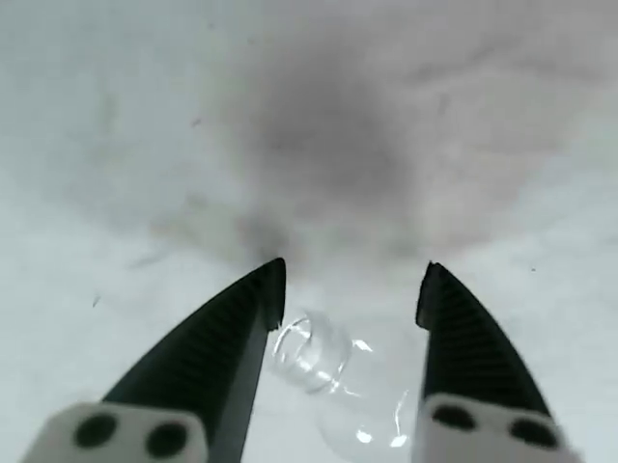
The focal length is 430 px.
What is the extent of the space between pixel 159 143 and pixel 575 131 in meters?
0.132

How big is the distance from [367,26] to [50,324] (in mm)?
147

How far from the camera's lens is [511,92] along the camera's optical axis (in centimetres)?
13.4

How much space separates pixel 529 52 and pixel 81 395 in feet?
0.659

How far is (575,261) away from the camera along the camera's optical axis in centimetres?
17.1

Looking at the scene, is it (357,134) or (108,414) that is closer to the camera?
(108,414)

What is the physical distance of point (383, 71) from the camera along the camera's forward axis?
126mm

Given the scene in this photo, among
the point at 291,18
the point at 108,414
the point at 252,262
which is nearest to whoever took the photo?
the point at 108,414

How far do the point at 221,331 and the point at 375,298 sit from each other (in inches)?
3.05

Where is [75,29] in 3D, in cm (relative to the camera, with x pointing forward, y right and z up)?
(11.2, -6.2, 5.2)

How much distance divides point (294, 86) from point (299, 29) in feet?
0.049

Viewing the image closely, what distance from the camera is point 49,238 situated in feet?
0.464

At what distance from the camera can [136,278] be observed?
0.499ft

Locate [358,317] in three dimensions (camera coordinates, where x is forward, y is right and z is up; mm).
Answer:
(172, 16, -34)

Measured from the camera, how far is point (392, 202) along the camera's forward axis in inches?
5.84

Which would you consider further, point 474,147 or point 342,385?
point 342,385

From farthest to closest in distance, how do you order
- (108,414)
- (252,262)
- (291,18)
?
(252,262), (291,18), (108,414)

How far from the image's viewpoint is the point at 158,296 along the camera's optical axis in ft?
0.514

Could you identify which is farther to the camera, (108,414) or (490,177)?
(490,177)

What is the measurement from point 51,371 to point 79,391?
13mm

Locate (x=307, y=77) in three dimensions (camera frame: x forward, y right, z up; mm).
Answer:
(125, -3, 44)

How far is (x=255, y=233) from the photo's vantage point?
0.149 metres

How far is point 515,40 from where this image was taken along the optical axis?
0.126m
